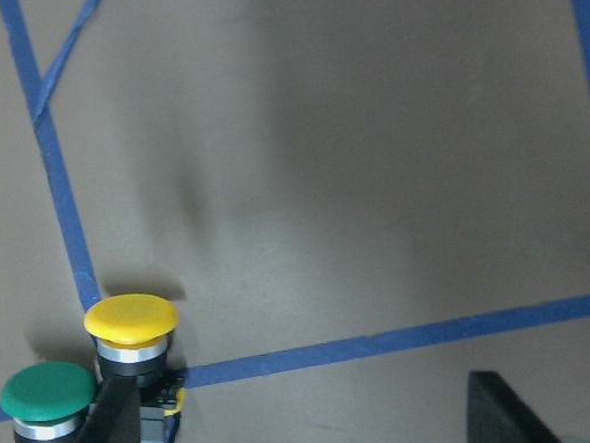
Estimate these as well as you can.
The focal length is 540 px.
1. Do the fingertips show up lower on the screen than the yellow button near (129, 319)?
yes
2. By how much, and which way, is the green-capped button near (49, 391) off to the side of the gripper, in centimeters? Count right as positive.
-10.4
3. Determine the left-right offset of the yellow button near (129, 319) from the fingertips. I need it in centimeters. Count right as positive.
-6.8
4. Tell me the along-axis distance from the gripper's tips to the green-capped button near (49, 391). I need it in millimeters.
71
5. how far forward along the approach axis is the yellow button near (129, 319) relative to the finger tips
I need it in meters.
0.070
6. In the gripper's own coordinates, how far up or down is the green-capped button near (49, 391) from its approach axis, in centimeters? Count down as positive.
3.8
